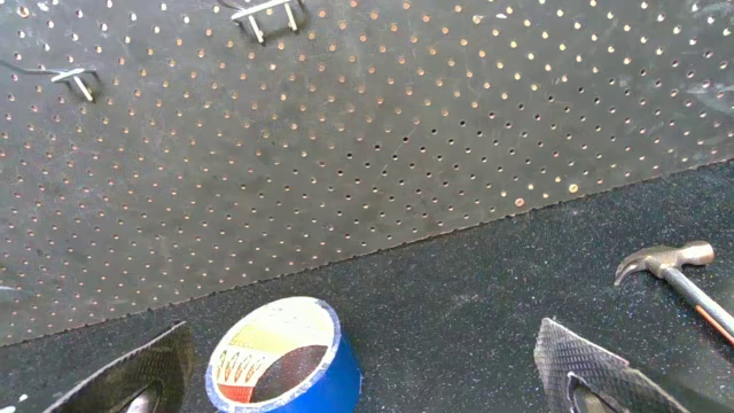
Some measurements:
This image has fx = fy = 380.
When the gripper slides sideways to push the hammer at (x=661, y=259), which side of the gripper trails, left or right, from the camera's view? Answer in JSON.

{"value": "left"}

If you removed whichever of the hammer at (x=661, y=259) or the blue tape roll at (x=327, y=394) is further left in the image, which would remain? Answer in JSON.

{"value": "the hammer"}

